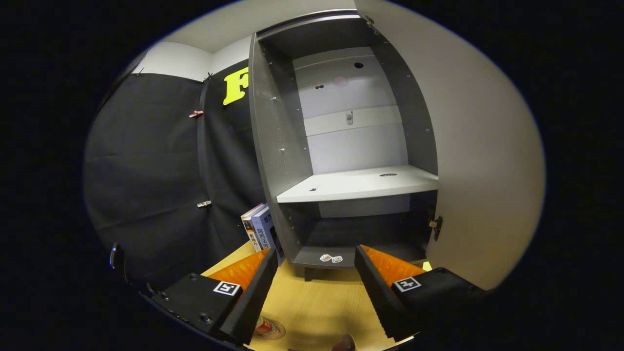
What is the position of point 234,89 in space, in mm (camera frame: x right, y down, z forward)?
(-503, -649, 750)

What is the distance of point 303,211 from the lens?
449 mm

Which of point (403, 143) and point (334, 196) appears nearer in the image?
point (334, 196)

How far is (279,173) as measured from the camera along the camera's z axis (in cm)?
34.4

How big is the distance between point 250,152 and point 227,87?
585mm

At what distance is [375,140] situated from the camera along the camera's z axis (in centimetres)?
46.5

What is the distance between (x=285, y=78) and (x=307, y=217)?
20.63 inches

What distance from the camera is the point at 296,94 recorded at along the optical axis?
0.484 metres

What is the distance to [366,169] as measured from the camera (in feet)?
1.546

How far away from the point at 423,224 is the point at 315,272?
0.354 metres

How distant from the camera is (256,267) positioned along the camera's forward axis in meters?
0.102

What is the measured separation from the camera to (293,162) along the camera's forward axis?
0.417m

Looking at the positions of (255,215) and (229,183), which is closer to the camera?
(255,215)

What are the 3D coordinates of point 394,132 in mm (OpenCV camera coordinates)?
(261, -170, 439)

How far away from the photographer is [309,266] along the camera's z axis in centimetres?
33.6

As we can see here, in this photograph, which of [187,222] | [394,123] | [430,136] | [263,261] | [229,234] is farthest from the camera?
[229,234]

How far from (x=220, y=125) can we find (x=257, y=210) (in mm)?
705

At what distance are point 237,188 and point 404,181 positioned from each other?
2.719 feet

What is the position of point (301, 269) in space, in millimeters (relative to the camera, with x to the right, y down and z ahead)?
(-41, 344, 444)

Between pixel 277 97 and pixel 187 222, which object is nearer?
pixel 277 97

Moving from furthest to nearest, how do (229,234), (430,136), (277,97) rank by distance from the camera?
(229,234) → (277,97) → (430,136)

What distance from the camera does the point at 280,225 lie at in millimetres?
326

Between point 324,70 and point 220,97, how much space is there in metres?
0.747
